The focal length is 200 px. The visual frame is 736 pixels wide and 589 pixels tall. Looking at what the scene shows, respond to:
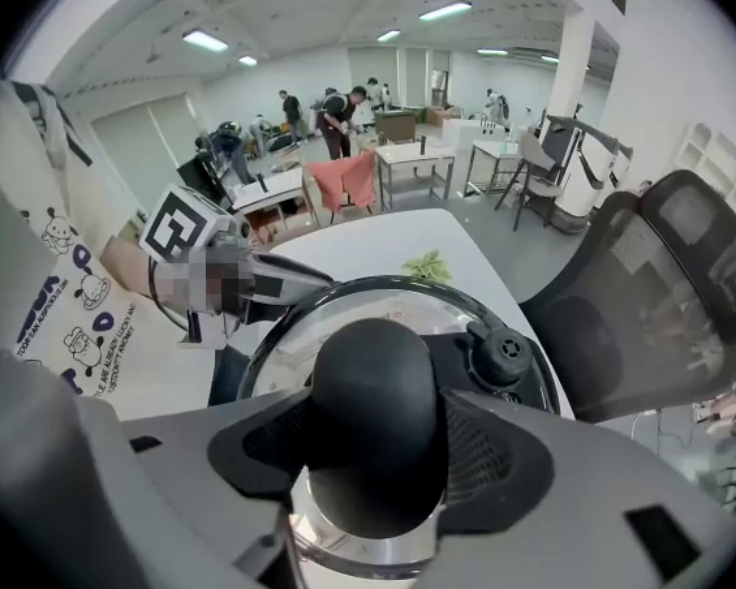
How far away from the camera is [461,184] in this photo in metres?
2.465

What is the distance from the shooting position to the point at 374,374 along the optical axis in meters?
0.071

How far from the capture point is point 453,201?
1.955 m

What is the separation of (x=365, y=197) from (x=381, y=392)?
227.2cm

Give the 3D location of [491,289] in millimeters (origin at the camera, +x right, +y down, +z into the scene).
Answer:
(286, -10, 410)

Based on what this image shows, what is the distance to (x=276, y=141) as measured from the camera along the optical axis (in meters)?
4.009

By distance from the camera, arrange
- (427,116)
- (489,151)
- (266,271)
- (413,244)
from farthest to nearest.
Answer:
1. (427,116)
2. (489,151)
3. (413,244)
4. (266,271)

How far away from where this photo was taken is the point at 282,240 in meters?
1.857

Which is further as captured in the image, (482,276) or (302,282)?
(482,276)

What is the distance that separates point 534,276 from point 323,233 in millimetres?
1657

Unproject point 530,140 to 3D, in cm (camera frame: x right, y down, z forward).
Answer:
(144.9, -140.0, 116.3)

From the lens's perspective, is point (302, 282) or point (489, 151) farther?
point (489, 151)

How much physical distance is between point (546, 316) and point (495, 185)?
8.121ft

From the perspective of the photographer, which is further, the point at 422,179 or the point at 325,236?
the point at 422,179

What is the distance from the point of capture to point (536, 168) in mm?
1368

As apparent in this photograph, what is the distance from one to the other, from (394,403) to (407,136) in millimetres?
5196

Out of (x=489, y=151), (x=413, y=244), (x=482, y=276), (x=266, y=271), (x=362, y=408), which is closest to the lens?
(x=362, y=408)

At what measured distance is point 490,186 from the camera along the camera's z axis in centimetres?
189.4

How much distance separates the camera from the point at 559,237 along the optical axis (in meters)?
1.486

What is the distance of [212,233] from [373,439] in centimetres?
17.7

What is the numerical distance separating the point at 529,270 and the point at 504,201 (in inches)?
42.42

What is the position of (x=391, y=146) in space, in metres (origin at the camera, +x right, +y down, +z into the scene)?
(0.231, -1.554, 1.773)

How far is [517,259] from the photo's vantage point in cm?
140.9
